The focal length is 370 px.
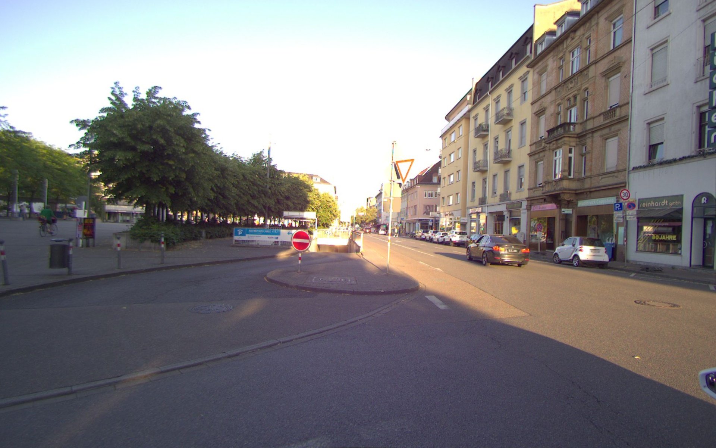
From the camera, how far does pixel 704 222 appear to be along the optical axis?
688 inches

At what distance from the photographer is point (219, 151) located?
1233 inches

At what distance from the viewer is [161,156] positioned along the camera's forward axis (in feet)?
53.7

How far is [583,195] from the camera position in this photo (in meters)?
25.0

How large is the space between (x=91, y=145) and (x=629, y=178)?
27186 mm

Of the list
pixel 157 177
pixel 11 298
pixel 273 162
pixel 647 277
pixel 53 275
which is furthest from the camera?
pixel 273 162

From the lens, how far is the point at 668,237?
20.6 meters

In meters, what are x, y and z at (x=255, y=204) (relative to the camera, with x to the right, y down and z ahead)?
(-10.72, -2.13, 37.36)

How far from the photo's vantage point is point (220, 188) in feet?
94.5

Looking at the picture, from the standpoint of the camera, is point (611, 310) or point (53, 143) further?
point (53, 143)

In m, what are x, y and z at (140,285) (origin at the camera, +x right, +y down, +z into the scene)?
(-5.15, 1.31, 8.56)

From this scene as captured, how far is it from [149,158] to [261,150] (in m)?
23.1

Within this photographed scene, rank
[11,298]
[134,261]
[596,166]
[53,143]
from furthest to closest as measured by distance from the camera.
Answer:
1. [53,143]
2. [596,166]
3. [134,261]
4. [11,298]

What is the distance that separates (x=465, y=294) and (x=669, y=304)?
4226mm

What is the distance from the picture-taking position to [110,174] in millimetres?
15383

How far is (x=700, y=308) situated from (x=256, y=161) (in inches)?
1510

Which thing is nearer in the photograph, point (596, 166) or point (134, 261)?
point (134, 261)

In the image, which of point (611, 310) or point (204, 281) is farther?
point (204, 281)

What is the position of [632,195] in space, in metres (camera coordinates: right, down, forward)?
(15.46, -1.68, 20.88)

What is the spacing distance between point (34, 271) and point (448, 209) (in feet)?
170

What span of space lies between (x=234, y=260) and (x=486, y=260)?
1058 cm

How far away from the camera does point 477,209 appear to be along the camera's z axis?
4422 centimetres

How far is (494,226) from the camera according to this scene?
49.0 meters
